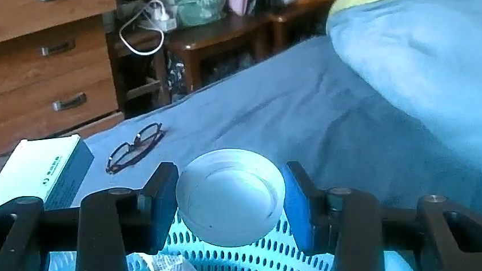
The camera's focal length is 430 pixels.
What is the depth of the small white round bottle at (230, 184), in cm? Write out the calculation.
Physical size ≈ 3.3 cm
Edge pixels: (230, 148), (230, 247)
Apparent size = 247 - 148 = 99 px
Distance from the camera = focal length * physical size / apparent size = 430 * 3.3 / 99 = 14.3 cm
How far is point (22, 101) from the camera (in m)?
1.206
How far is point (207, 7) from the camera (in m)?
1.686
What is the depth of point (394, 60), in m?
0.810
